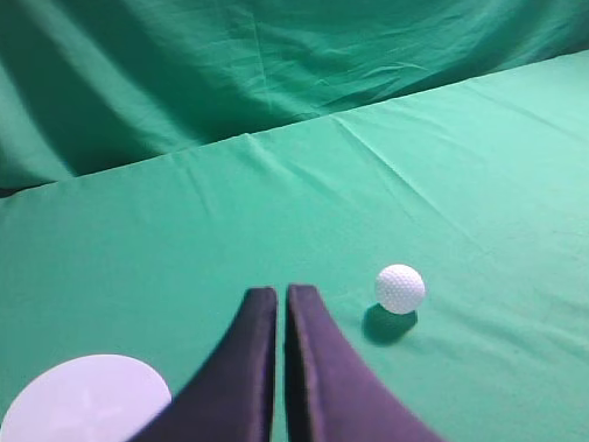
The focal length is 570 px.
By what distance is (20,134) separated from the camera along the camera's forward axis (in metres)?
0.698

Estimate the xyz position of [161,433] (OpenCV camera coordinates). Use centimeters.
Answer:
(-1.6, 2.5, 7.0)

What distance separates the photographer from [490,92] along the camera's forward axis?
84.7 cm

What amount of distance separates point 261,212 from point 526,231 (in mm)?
270

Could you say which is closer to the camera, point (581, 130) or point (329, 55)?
point (581, 130)

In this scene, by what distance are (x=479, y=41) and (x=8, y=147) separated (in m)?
0.697

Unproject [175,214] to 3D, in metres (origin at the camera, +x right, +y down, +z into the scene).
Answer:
(-0.136, -0.008, 0.652)

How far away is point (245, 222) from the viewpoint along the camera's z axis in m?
0.625

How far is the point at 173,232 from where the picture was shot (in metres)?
0.621

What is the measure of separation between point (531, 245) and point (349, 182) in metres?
0.210

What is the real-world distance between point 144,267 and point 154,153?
0.837ft

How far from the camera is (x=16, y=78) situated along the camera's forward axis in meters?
0.672

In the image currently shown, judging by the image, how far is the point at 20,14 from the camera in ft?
2.071

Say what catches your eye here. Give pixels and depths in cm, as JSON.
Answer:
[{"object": "flat white round plate", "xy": [84, 414], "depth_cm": 42.5}]

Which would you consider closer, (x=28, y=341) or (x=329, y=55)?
(x=28, y=341)

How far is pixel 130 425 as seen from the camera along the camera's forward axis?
1.373 feet

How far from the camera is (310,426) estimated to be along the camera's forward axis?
0.074m
